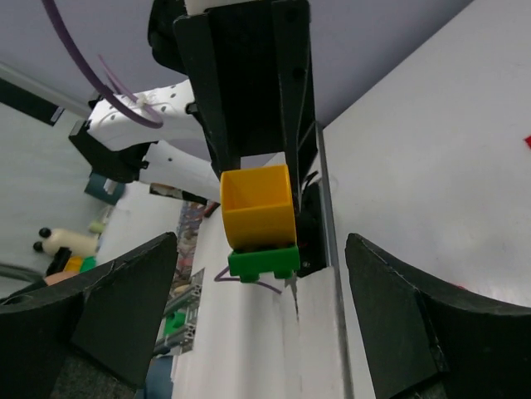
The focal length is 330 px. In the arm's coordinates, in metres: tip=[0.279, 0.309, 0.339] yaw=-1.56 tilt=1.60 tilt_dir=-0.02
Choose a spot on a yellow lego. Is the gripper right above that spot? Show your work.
Yellow lego: pixel (257, 213)
Spot straight below the gripper: (260, 238)
Error right in the image: about 0.009 m
Error up in the image: about 0.005 m
Image right, in the arm's axes = (cos(yaw), sin(yaw)) = (cos(-1.56), sin(-1.56)) = (0.011, -1.000)
Image up, in the arm's axes = (-sin(yaw), cos(yaw)) = (1.000, 0.011)
Move = error right * image right + error up * image up = 0.009 * (0.011, -1.000) + 0.005 * (1.000, 0.011) = (0.005, -0.009) m
Target = tip + move = (0.279, 0.309) + (0.005, -0.009) = (0.284, 0.300) m
Distance to move = sqrt(0.005^2 + (-0.009)^2) = 0.010 m
Lined up (within 0.02 m)? 0.010 < 0.02, so yes
